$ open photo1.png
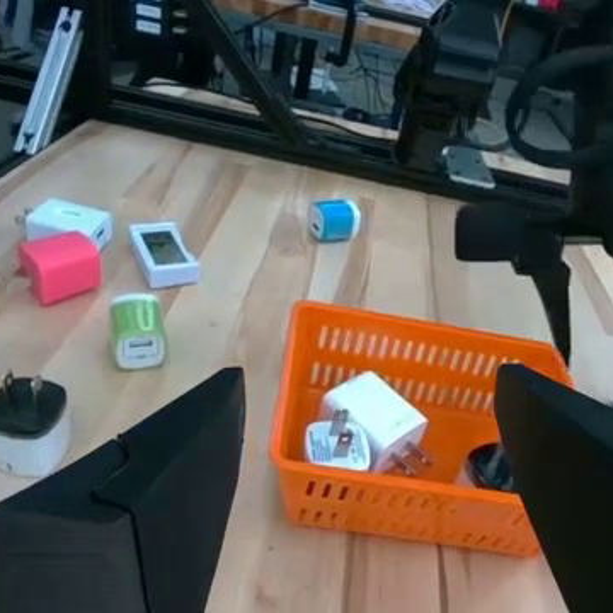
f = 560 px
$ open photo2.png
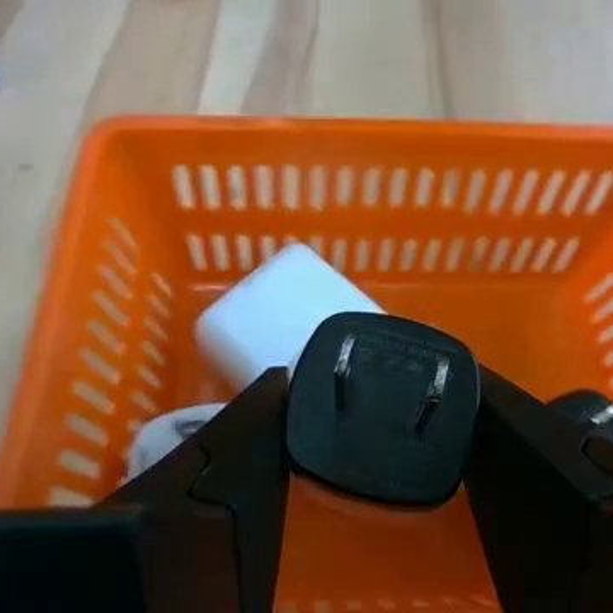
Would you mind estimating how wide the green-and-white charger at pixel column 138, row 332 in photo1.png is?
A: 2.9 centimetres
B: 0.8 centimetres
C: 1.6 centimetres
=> A: 2.9 centimetres
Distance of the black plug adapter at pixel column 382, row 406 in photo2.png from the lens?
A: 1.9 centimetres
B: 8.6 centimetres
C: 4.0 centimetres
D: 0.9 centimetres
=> B: 8.6 centimetres
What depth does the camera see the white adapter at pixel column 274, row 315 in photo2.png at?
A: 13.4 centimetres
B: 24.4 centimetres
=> A: 13.4 centimetres
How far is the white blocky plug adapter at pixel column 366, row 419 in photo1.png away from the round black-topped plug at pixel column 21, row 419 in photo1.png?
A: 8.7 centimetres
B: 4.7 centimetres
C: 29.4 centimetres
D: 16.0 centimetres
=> D: 16.0 centimetres
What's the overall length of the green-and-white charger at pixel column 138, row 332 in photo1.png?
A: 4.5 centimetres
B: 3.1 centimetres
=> A: 4.5 centimetres
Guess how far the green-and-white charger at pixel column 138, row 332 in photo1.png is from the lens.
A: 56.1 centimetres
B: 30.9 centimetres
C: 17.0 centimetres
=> B: 30.9 centimetres
